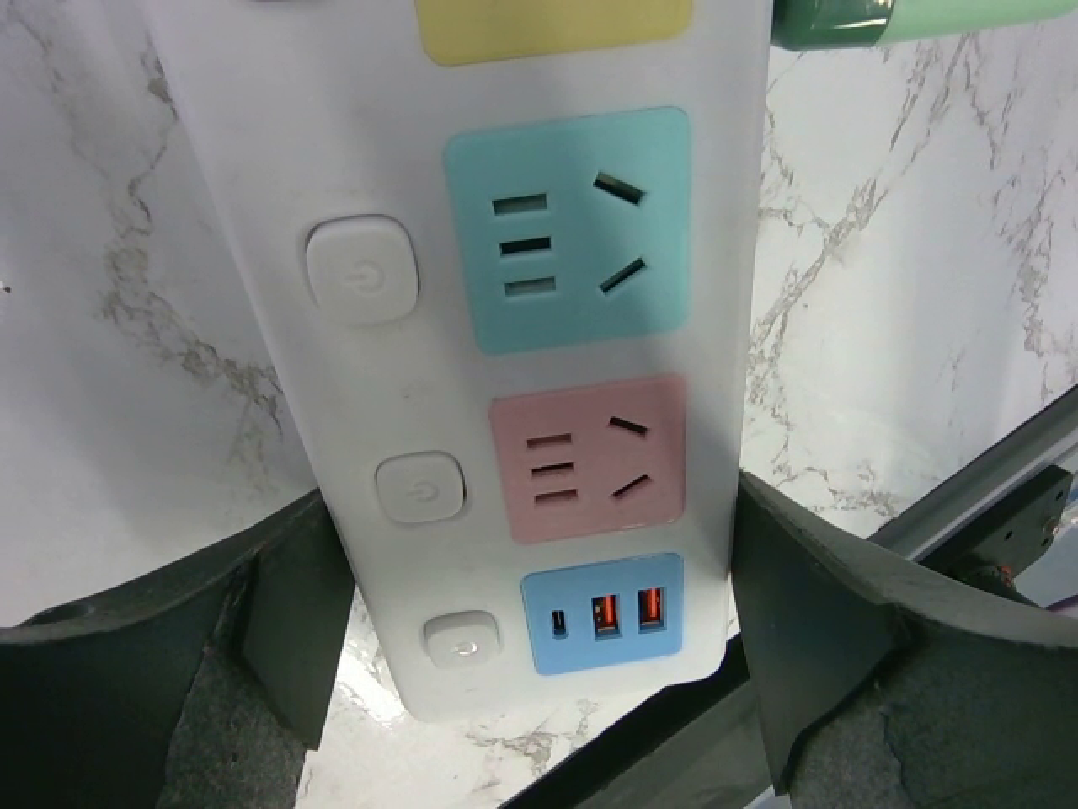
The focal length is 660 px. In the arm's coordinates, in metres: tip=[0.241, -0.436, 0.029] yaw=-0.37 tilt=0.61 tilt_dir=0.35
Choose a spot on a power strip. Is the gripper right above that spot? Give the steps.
Power strip: pixel (337, 169)
Where the gripper would land: (541, 490)
Offset right in the image ≈ -0.037 m
Offset up in the image ≈ 0.074 m
Image right, in the arm's axes = (cos(yaw), sin(yaw)) = (cos(-0.37), sin(-0.37)) = (0.932, -0.362)
Image up, in the arm's axes = (-sin(yaw), cos(yaw)) = (0.362, 0.932)
Move = offset right * image right + offset up * image up = -0.037 * (0.932, -0.362) + 0.074 * (0.362, 0.932) = (-0.008, 0.082) m
Goal = tip + move = (0.241, -0.436) + (-0.008, 0.082) = (0.233, -0.354) m
Distance to move = sqrt((-0.008)^2 + 0.082^2) = 0.082 m
Lined up (within 0.02 m)? 0.082 >= 0.02, so no
